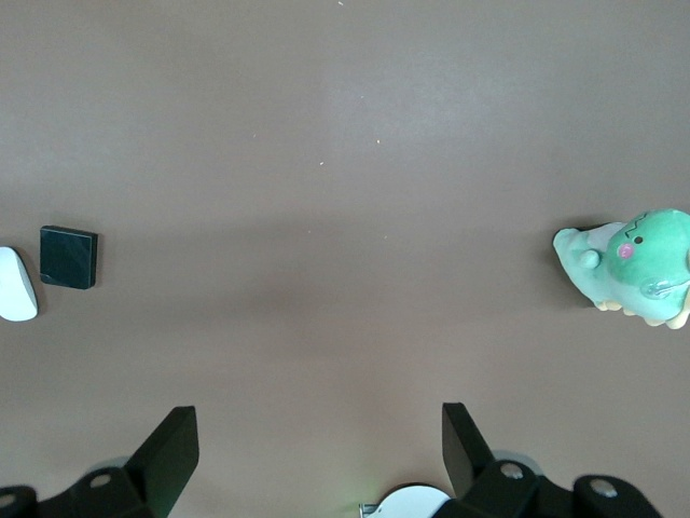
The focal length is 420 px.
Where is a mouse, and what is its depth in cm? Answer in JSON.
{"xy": [14, 285], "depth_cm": 60.3}
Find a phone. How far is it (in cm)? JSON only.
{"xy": [69, 257], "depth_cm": 59.4}
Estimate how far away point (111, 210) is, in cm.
59.4
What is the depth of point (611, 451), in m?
0.688
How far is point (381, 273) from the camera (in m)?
0.616
